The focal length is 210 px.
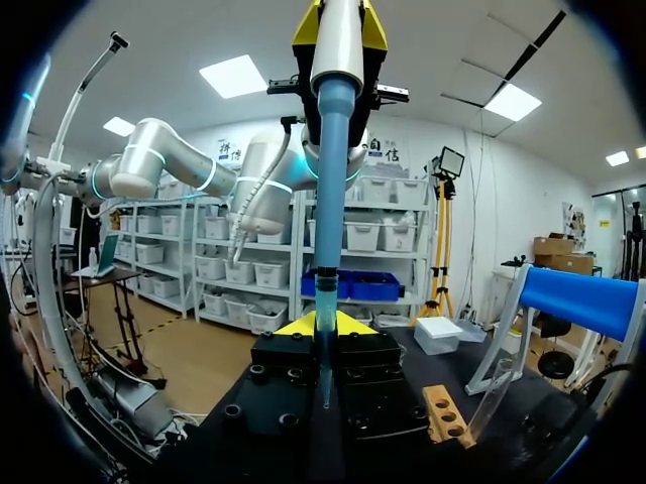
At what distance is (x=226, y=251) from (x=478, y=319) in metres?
3.395

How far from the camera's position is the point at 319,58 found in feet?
0.240

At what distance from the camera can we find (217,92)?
5.982ft

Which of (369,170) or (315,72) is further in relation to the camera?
(369,170)

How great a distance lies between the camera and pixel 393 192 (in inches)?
72.53

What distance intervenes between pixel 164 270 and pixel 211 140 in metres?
1.938

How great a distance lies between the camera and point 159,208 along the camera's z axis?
8.470ft

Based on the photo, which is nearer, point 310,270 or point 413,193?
point 413,193

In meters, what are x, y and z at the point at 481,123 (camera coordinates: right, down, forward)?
(2.002, -1.451, 1.929)

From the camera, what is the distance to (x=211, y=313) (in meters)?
2.010

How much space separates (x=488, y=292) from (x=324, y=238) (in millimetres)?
3048

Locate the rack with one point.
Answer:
(444,408)

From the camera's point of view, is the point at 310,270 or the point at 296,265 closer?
the point at 296,265

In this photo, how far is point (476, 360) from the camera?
377 mm

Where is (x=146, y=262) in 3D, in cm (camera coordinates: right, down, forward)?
(-242.8, 36.7, 208.1)

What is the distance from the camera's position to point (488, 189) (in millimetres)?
2185

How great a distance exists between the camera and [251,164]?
329mm

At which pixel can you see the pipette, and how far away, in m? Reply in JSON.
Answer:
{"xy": [335, 61], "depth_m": 0.070}

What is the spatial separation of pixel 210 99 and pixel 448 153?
268.5 centimetres
